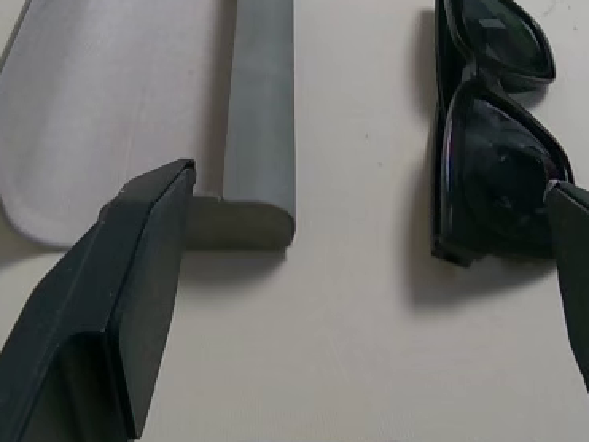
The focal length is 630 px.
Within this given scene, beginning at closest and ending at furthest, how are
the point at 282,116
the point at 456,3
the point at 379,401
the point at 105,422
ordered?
1. the point at 105,422
2. the point at 379,401
3. the point at 282,116
4. the point at 456,3

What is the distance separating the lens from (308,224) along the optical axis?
210 millimetres

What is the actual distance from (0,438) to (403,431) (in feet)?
0.415

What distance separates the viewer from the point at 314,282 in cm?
19.9

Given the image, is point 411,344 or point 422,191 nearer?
point 411,344

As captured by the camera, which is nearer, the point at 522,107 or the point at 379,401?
the point at 379,401

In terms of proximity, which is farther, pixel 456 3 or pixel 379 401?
pixel 456 3

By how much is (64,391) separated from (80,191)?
14.3 centimetres

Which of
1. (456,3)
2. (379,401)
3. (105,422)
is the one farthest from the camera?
(456,3)

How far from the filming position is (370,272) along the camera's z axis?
20.1cm

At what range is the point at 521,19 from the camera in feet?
0.851

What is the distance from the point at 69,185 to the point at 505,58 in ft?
0.551

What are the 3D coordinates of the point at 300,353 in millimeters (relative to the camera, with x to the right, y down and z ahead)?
(2, 38, 186)

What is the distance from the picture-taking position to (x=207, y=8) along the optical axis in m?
0.269

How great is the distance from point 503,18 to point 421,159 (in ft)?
0.261

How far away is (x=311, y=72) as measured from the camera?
251mm

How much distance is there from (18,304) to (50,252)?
1.9 cm

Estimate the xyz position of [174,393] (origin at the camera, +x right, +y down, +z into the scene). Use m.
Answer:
(-0.033, 0.047, 0.179)

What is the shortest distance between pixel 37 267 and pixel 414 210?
0.405 feet

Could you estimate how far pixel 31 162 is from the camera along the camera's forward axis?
201 millimetres

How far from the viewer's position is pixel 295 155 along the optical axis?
0.211 meters

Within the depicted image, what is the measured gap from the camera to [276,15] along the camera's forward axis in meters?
0.236

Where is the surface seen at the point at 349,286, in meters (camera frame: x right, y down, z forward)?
(0.017, 0.020, 0.198)
